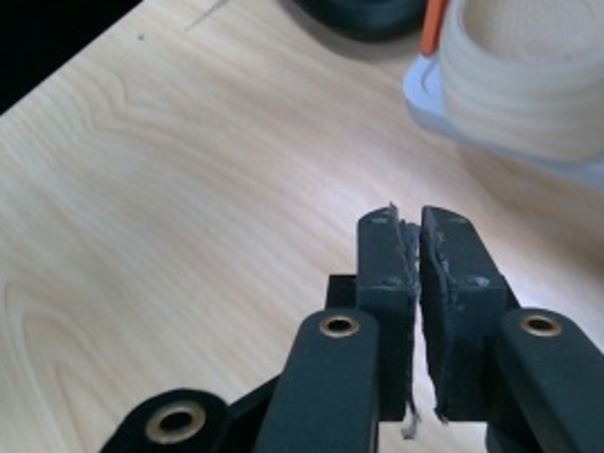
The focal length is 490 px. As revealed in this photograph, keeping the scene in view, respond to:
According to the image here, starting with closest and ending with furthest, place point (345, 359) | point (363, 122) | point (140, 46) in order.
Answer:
point (345, 359) < point (363, 122) < point (140, 46)

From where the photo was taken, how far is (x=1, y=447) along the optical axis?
22.9cm

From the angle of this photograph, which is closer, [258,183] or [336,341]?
[336,341]

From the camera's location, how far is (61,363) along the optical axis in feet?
0.789

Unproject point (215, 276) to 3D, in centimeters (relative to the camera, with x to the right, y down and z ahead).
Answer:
(-3.9, 2.3, 23.4)

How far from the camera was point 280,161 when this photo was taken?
25.7 centimetres

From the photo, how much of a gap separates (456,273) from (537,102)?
110mm

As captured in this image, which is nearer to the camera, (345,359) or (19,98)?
(345,359)

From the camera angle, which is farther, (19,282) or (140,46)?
(140,46)

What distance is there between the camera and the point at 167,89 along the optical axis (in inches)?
12.82

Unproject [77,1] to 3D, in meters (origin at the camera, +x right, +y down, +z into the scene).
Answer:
(-0.183, -0.187, 0.432)

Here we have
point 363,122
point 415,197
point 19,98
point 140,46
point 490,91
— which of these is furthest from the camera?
point 19,98

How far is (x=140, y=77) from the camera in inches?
13.48

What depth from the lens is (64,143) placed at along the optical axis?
333 millimetres

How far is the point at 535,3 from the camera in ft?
0.611

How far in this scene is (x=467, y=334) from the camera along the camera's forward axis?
74mm

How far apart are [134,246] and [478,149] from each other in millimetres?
177

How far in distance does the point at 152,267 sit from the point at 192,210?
34mm

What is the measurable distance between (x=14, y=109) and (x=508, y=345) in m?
0.401

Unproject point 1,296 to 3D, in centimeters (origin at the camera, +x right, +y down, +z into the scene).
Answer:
(-15.5, 3.7, 27.9)

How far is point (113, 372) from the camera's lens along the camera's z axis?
22.7 centimetres

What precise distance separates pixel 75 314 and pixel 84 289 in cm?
1.3
